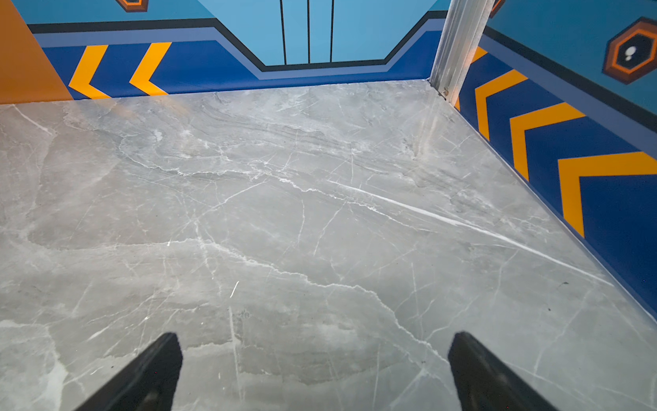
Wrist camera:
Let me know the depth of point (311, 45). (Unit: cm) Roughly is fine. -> It's 40 cm away.
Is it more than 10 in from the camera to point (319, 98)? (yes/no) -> Yes.
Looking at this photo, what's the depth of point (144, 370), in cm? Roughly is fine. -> Roughly 7 cm from the viewpoint.
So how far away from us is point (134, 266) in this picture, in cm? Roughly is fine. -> I'd say 20 cm.
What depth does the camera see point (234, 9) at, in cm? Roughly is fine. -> Point (234, 9) sits about 35 cm away.
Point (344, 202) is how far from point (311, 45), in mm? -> approx 273 mm
